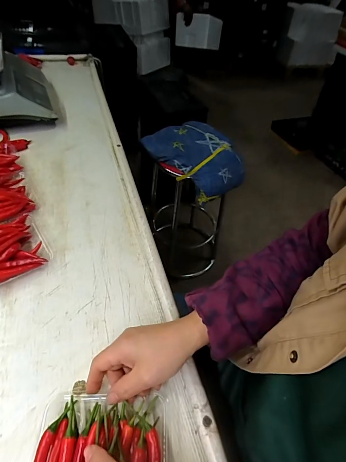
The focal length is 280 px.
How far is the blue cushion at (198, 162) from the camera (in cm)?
107.1
